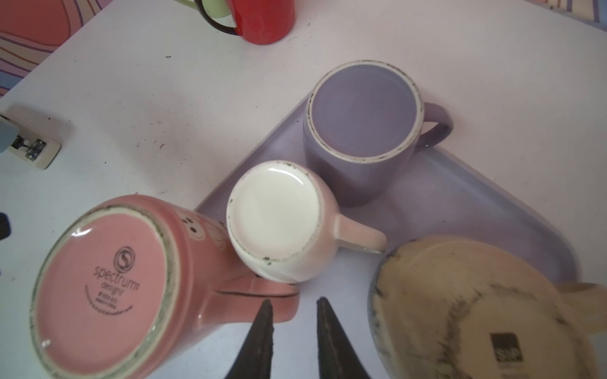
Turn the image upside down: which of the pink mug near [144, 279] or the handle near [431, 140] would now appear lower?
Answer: the handle
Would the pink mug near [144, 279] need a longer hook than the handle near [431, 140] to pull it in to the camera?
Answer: no
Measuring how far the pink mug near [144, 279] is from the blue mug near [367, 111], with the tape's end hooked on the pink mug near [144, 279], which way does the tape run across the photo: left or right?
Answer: right
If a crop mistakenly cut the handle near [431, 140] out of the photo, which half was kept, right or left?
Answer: left
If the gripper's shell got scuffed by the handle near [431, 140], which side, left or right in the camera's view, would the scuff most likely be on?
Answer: right
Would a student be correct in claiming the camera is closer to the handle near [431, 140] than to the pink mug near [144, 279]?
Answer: no
